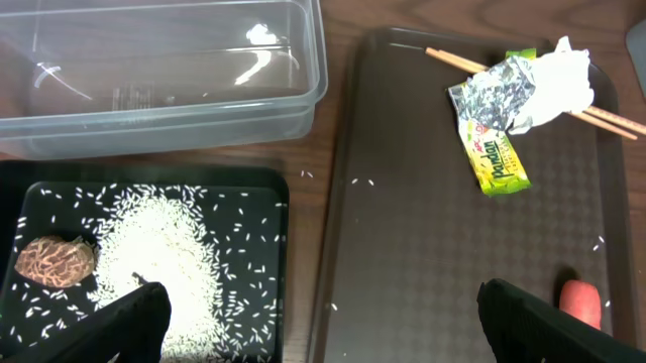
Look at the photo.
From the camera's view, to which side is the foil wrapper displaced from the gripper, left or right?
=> Right
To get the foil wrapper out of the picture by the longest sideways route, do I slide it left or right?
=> Left
